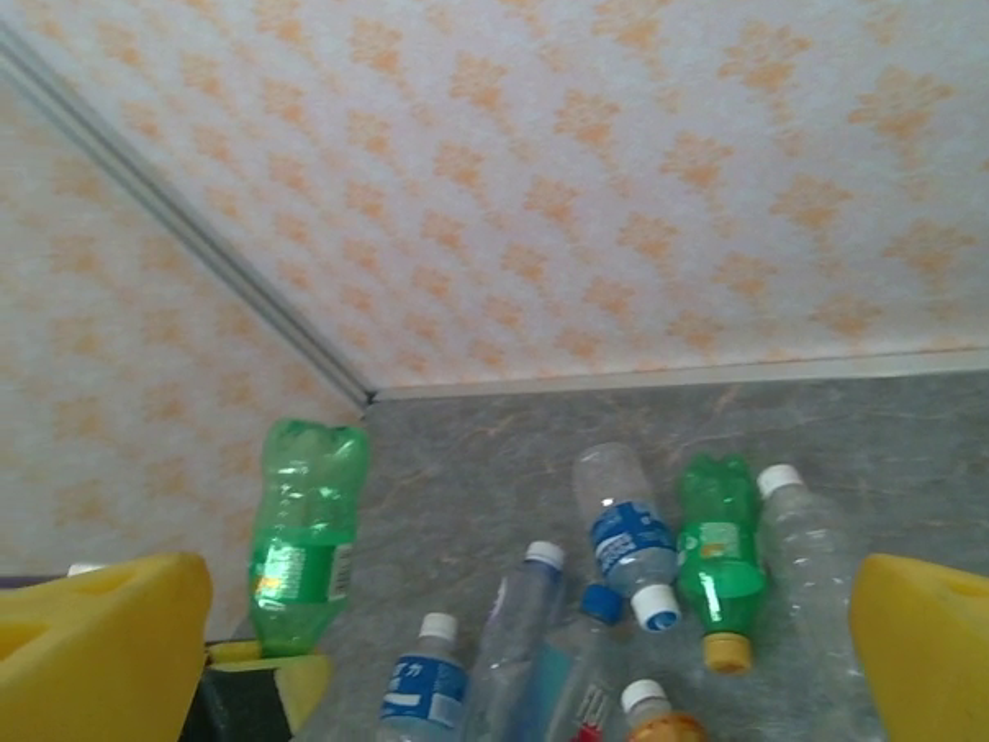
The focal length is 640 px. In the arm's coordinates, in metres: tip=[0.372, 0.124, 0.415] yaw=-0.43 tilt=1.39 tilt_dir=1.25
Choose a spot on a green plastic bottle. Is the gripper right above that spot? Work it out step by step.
Green plastic bottle: pixel (303, 529)
Going straight down, the gripper lands: below the image
Gap right in the image ≈ -0.221 m
Gap up in the image ≈ 0.166 m
Image right, in the arm's axes = (cos(yaw), sin(yaw)) = (cos(-0.43), sin(-0.43)) = (0.909, -0.417)
Image up, in the arm's axes = (-sin(yaw), cos(yaw)) = (0.417, 0.909)
Move = gap right · image right + gap up · image up = -0.221 · (0.909, -0.417) + 0.166 · (0.417, 0.909) = (-0.132, 0.243) m
Goal = tip + move = (0.372, 0.124) + (-0.132, 0.243) = (0.240, 0.367) m
Distance to move = √((-0.132)² + 0.243²) = 0.277 m
Lined up (within 0.02 m)? 0.277 ≥ 0.02, so no
